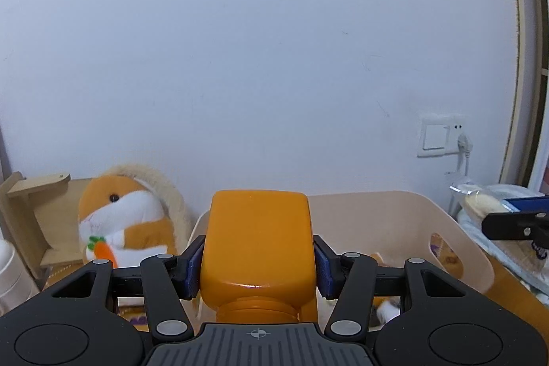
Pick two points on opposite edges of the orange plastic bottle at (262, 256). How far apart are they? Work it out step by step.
Real size ≈ 4.4 cm
Edges: (202, 256), (314, 256)
Apparent size = 314 - 202 = 112 px
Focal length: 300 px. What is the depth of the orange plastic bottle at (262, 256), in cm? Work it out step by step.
Distance from the camera = focal length · real size / apparent size = 300 · 4.4 / 112 = 11.8 cm
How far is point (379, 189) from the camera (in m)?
0.571
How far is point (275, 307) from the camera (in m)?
0.099
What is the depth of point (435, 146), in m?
0.560
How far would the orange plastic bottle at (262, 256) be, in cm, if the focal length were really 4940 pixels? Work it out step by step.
Distance from the camera = focal length · real size / apparent size = 4940 · 4.4 / 112 = 194.1 cm
